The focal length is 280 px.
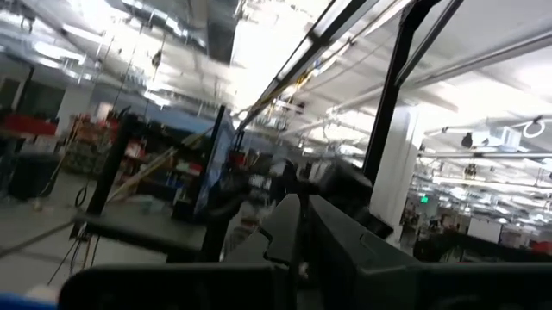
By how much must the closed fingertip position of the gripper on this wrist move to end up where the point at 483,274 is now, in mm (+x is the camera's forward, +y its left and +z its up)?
(-75, -16, 4)

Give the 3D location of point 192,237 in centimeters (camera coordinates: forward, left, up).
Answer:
(104.7, 32.3, -30.0)

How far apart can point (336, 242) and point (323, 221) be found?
0.039 ft

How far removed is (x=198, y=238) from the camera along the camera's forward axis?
3.425 feet

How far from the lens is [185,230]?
1.093 m

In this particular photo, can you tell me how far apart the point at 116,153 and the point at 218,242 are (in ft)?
1.841

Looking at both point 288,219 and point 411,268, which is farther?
point 288,219

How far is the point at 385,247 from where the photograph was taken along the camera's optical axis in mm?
64

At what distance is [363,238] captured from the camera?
0.224ft

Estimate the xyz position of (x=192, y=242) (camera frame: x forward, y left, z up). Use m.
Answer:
(0.987, 0.304, -0.302)

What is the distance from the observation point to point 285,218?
0.267 ft

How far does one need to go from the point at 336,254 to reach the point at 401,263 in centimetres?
1.8

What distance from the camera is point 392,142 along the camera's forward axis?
3537 millimetres

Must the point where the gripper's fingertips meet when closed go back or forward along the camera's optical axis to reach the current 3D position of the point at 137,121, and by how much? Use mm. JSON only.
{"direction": "forward", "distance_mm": 890}

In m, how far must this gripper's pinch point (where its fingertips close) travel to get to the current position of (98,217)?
1.108

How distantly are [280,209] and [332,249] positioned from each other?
0.88 inches

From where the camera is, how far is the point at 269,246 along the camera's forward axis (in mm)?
64

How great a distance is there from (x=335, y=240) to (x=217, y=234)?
663mm

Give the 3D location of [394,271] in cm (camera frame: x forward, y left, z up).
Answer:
(4.3, -1.8, -1.8)

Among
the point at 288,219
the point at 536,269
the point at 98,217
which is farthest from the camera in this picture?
the point at 98,217

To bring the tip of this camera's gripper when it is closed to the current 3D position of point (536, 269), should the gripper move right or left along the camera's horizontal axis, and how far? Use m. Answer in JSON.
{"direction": "right", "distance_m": 0.022}

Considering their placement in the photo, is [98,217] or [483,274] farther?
[98,217]

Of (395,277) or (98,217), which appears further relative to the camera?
(98,217)

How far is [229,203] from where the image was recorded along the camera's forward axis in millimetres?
672

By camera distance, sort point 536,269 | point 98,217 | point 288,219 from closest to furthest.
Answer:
point 536,269, point 288,219, point 98,217

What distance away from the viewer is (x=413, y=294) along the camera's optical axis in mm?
37

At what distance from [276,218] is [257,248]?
0.018m
